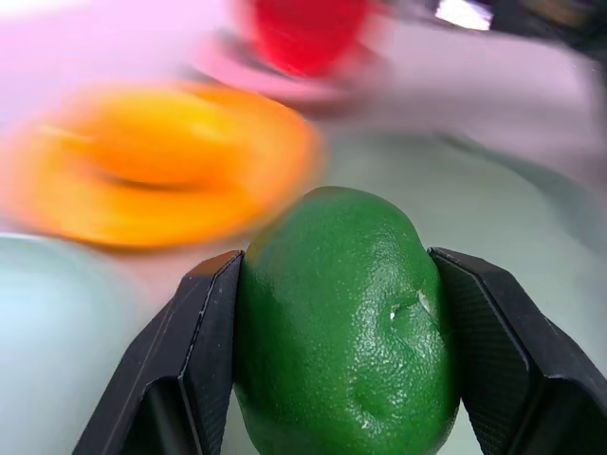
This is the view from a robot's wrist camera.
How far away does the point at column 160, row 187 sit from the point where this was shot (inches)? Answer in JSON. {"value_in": 8.4}
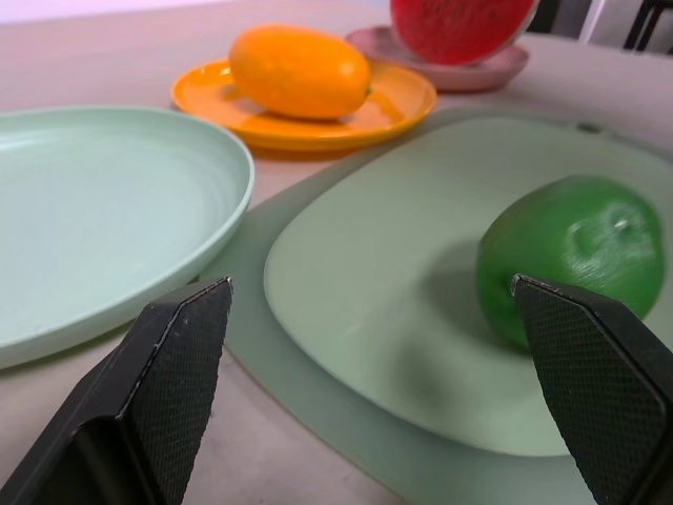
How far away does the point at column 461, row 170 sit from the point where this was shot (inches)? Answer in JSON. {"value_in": 9.7}
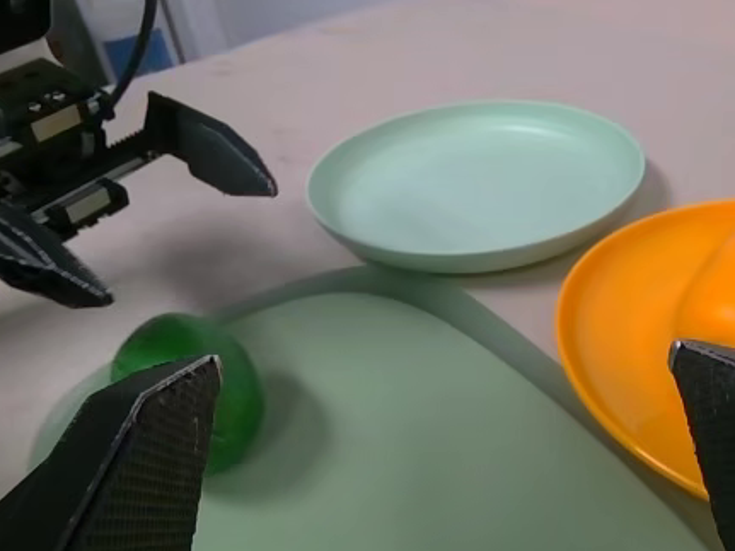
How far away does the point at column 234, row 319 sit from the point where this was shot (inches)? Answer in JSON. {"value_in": 12.9}
